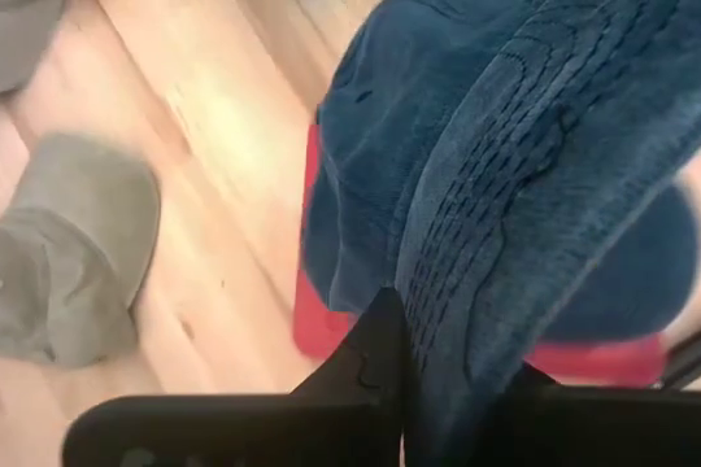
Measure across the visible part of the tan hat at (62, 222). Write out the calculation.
Physical size ≈ 20.4 cm
Opposite edges: (35, 360), (79, 136)
Size in pixels = √((79 - 35)² + (360 - 136)²) = 228 px
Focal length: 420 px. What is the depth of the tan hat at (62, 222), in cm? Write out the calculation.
Distance = focal length · physical size / size in pixels = 420 · 20.4 / 228 = 37.6 cm
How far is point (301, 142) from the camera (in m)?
0.389
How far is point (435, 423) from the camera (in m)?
0.072
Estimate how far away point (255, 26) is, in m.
0.404
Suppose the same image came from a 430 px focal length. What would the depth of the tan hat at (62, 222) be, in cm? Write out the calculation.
Distance = focal length · physical size / size in pixels = 430 · 20.4 / 228 = 38.5 cm
